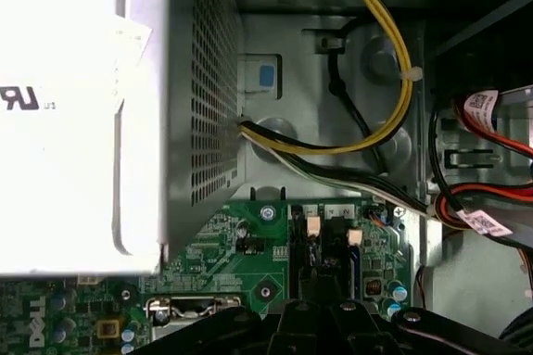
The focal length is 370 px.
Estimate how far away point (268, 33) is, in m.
0.215
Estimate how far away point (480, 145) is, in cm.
21.4
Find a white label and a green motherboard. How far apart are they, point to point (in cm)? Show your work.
White label: at (478, 107), depth ~ 15.0 cm
Green motherboard: at (234, 264), depth ~ 20.0 cm
Offset across the image ~ 13.6 cm
Depth offset = 20.0 - 15.0 = 5.0 cm
Distance = sqrt(offset across the image**2 + depth offset**2) = sqrt(13.6**2 + 5.0**2) = 14.5 cm
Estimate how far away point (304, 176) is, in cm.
21.2
